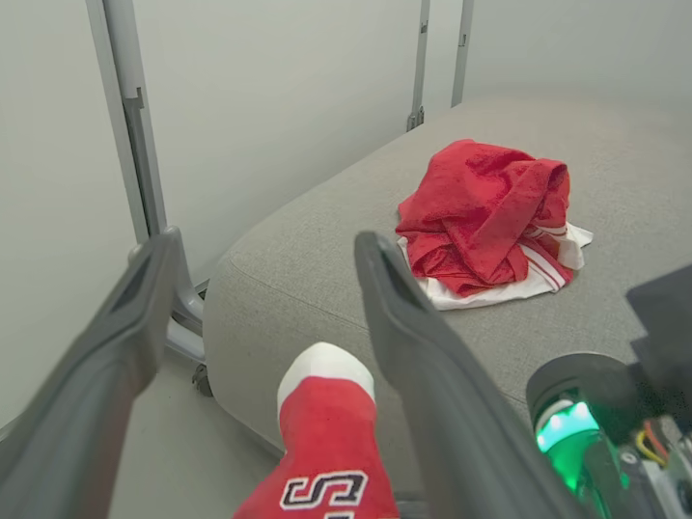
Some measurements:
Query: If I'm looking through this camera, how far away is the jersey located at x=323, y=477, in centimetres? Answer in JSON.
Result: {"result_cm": 14.6}
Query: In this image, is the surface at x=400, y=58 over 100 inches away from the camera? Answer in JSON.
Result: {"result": false}
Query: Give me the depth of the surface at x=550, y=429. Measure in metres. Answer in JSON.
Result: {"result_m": 0.181}
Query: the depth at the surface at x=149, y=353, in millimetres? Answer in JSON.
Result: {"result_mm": 81}
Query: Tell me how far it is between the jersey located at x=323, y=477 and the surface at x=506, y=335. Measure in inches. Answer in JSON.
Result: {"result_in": 13.5}
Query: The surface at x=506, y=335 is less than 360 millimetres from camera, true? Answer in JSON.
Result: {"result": false}
